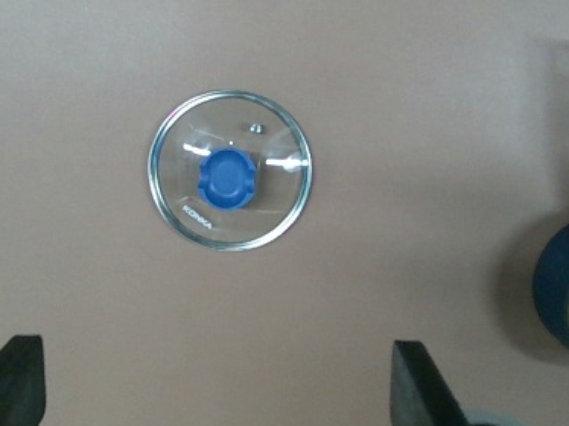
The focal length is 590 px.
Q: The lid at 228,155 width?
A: 17.2 centimeters.
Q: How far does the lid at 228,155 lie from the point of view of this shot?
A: 57.8 centimeters.
